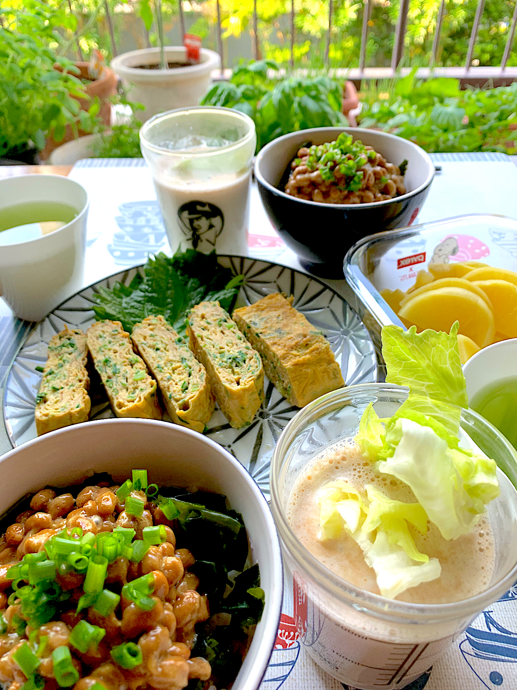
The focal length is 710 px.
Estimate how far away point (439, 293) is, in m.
0.43
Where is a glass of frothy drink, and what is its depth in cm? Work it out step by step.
Location: (202, 176)
Edge pixels: (191, 108), (217, 252)
Span in pixels = √((217 − 191)² + (252 − 108)²) = 146 px
Physical span ≈ 10.6 cm
Depth = focal length × physical span ÷ span in pixels = 710 × 10.6 ÷ 146 = 51.5 cm
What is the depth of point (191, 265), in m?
0.50
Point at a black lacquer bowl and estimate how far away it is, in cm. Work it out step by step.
Location: (338, 219)
Edge pixels: (268, 214), (432, 178)
Span in pixels = √((432 − 268)² + (214 − 178)²) = 168 px
Physical span ≈ 11.5 cm
Depth = focal length × physical span ÷ span in pixels = 710 × 11.5 ÷ 168 = 48.6 cm
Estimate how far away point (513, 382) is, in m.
0.36
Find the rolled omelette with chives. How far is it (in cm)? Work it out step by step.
Location: (227, 362)
Edge pixels: (201, 303), (250, 423)
Span in pixels = √((250 − 201)² + (423 − 303)²) = 130 px
Physical span ≈ 8.0 cm
Depth = focal length × physical span ÷ span in pixels = 710 × 8.0 ÷ 130 = 43.7 cm
